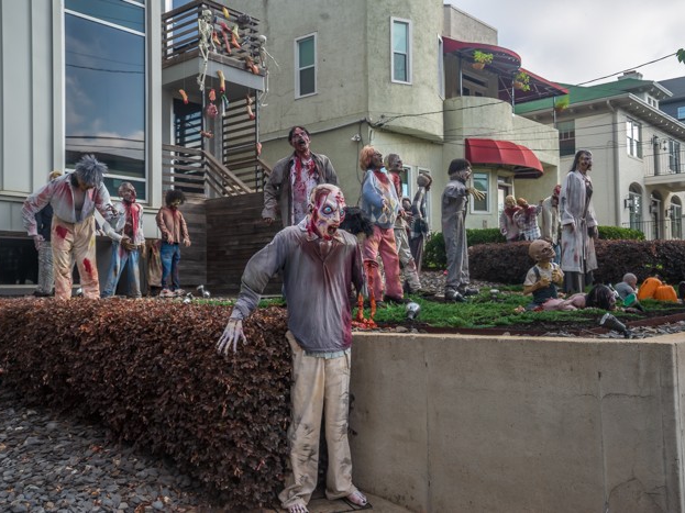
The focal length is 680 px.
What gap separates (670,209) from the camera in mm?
34099

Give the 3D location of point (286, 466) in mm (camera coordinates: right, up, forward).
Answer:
(-376, -1411, 4589)

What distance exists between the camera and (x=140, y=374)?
4.72 metres

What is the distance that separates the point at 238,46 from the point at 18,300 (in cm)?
1145

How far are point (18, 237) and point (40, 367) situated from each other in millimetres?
6613

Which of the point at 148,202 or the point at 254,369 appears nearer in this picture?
the point at 254,369

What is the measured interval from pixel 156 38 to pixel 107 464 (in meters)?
10.3

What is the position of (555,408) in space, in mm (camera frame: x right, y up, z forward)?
(1289, -917, 4100)

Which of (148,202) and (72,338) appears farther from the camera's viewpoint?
(148,202)

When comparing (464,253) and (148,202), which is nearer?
(464,253)

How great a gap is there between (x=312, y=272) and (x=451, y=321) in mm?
1638

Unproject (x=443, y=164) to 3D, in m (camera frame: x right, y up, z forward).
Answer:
(3.19, 2.91, 21.42)

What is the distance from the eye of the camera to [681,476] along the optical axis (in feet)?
12.0

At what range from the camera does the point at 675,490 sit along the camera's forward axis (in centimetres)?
364

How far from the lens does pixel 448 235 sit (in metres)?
8.85

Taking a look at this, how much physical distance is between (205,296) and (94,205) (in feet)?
11.4

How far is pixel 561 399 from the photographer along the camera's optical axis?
4084mm

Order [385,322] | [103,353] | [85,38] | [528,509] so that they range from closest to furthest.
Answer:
[528,509] → [103,353] → [385,322] → [85,38]

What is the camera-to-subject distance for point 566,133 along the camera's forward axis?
29.3 metres

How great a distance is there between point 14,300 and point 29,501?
3.15 metres

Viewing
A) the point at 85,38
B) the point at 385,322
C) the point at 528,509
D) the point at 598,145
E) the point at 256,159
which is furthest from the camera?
the point at 598,145

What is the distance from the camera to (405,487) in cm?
487

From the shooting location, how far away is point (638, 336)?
4.56 metres
